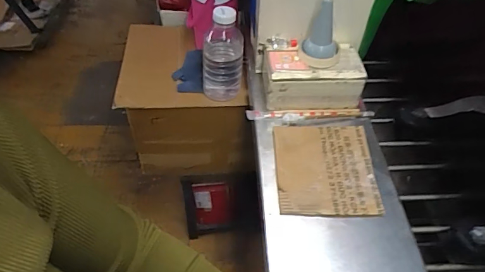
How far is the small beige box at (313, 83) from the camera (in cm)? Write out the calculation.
Edge pixels: (262, 78), (367, 75)
Physical span ≈ 22.0 cm
Apparent span = sqrt((367 - 262)^2 + (78 - 75)^2) = 105 px
Focal length ≈ 390 px
Distance from the camera = focal length * physical span / apparent span = 390 * 22.0 / 105 = 81.7 cm
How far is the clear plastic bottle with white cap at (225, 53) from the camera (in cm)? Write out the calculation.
Edge pixels: (222, 5), (222, 101)
Physical span ≈ 22.2 cm
Apparent span = 101 - 5 = 96 px
Distance from the camera = focal length * physical span / apparent span = 390 * 22.2 / 96 = 90.2 cm
